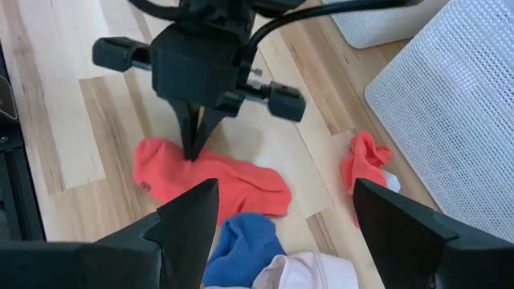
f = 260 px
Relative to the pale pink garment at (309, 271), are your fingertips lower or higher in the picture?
Higher
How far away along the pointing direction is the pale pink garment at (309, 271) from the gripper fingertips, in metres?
0.103 metres
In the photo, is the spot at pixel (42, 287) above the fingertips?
No
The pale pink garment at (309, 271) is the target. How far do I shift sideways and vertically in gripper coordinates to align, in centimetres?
Right: 3.8 centimetres and down: 15.4 centimetres
